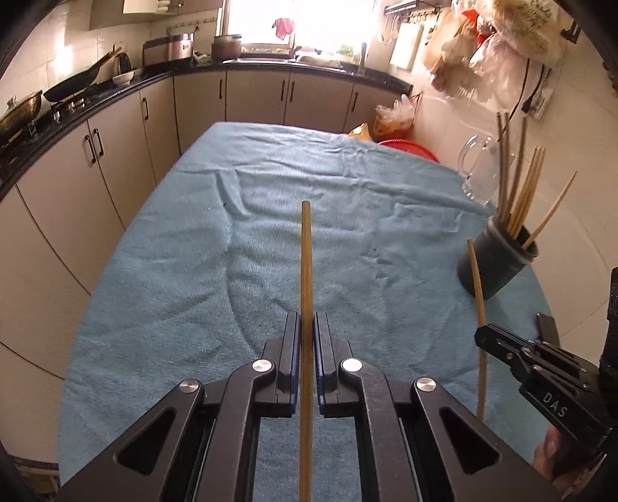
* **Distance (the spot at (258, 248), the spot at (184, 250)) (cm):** 8.1
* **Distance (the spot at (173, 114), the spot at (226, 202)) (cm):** 141.0
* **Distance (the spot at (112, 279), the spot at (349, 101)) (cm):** 142.0
